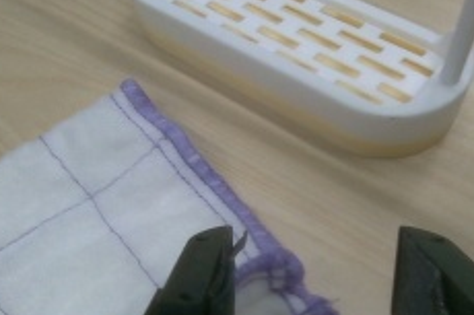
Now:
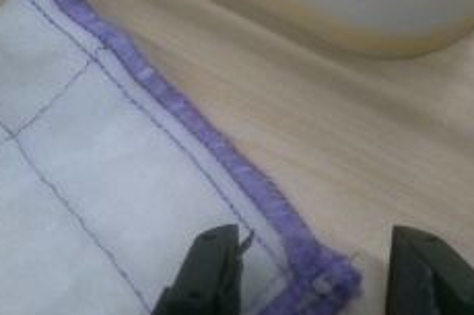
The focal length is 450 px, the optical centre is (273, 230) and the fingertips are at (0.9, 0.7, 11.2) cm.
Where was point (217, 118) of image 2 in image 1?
[244, 194]
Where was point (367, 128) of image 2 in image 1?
[357, 209]
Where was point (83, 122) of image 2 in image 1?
[144, 190]
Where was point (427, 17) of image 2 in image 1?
[403, 131]
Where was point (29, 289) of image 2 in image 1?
[97, 311]
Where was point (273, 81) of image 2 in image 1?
[288, 169]
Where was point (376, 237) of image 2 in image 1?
[357, 290]
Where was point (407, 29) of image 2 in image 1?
[389, 139]
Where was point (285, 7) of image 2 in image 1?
[300, 116]
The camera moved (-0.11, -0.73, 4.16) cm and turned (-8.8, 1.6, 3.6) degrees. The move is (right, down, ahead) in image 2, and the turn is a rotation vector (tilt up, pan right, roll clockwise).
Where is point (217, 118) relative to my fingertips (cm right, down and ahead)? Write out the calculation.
Match in image 1: (244, 194)
Lens distortion: small
Corrected for the turn = (244, 194) rotated by (8.8, -1.6, -3.6) degrees = (226, 125)
Parallax in x = 226 - 217 = 9 px, too small to triangulate
Depth ≈ 13.5 cm
Right of the camera = (x - centre x) * depth / focal length = (217 - 273) * 13.5 / 450 = -1.7 cm
Down from the camera = (y - centre y) * depth / focal length = (118 - 230) * 13.5 / 450 = -3.4 cm
Offset = (right, down, depth) - fingertips = (-1.7, -3.4, 13.5) - (0.9, 0.7, 11.2) = (-2.6, -4.1, 2.3) cm
Would the fingertips close on that exact spot? no
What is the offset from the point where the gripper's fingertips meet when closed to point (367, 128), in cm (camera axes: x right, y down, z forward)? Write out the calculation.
Match in image 1: (357, 209)
Lens distortion: small
Corrected for the turn = (357, 209) rotated by (8.8, -1.6, -3.6) degrees = (342, 134)
Parallax in x = 342 - 367 = -25 px
Pixels from centre = 342 - 273 = 69 px
Depth = (focal length * move right - pixels from centre * move ahead) / parallax = (450 * (-0.11) - 69 * 4.16) / (-25) = (-49.5 - 287.04) / (-25) = -336.54 / (-25) = 13.5 cm
Right of the camera = (x - centre x) * depth / focal length = (367 - 273) * 13.5 / 450 = 2.8 cm
Down from the camera = (y - centre y) * depth / focal length = (128 - 230) * 13.5 / 450 = -3.1 cm
Offset = (right, down, depth) - fingertips = (2.8, -3.1, 13.5) - (0.9, 0.7, 11.2) = (1.9, -3.8, 2.3) cm
Would the fingertips close on that exact spot? no
